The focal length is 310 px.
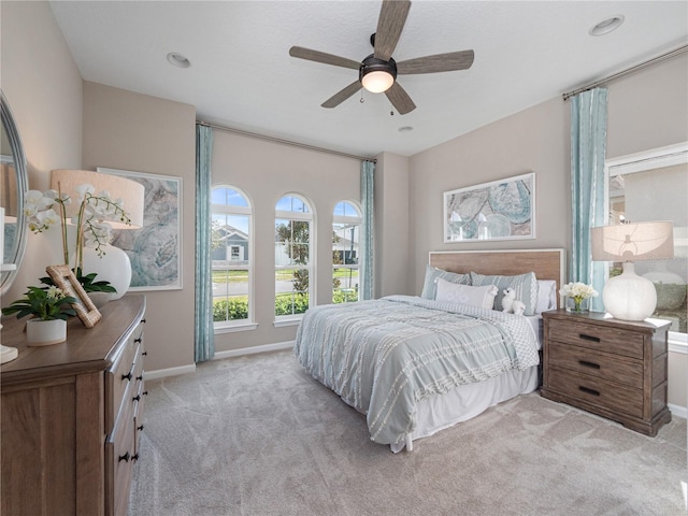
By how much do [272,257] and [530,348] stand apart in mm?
3221

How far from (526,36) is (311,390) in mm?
3539

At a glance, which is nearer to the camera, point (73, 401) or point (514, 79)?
point (73, 401)

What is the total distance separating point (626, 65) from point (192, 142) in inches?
171

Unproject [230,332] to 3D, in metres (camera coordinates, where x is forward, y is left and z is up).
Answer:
(4.04, 1.49, -0.98)

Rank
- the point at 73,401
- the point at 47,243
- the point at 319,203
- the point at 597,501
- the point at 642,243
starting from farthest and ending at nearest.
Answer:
1. the point at 319,203
2. the point at 642,243
3. the point at 47,243
4. the point at 597,501
5. the point at 73,401

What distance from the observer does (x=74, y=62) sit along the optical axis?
2.71 m

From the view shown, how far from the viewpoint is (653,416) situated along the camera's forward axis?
2252 millimetres

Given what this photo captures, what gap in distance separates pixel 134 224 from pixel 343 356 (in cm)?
183

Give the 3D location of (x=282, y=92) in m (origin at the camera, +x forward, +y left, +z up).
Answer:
(3.22, 0.65, 1.73)

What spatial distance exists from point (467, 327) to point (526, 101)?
2.69 m

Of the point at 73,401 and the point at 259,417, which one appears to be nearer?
the point at 73,401

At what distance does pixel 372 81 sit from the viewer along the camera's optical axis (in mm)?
2229

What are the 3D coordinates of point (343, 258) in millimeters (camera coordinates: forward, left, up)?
(5094, 9, -9)

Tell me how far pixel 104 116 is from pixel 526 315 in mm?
4690

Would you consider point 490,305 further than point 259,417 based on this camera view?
Yes

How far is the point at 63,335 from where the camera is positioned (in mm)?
1058

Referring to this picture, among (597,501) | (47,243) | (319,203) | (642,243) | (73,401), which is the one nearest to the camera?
(73,401)

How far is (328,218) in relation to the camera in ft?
15.8

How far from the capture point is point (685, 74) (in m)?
2.51

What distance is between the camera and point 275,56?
8.65ft

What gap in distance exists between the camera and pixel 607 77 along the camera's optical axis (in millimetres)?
2908

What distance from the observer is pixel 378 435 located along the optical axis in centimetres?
203
